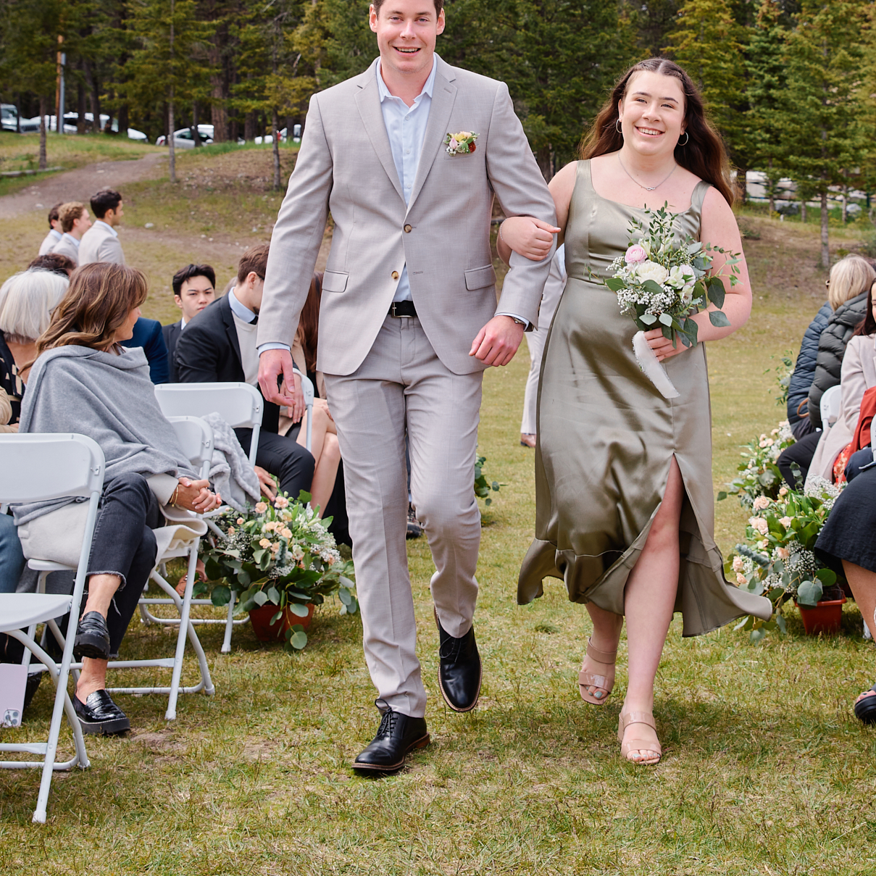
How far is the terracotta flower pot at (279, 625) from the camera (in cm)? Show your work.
Opposite edges: (248, 616), (312, 619)
Actual size ≈ 26.9 cm
Apparent size = √((312 - 248)² + (619 - 616)²) = 64 px
Focal length ≈ 1420 px
Depth = focal length · actual size / apparent size = 1420 · 26.9 / 64 = 596.8 cm
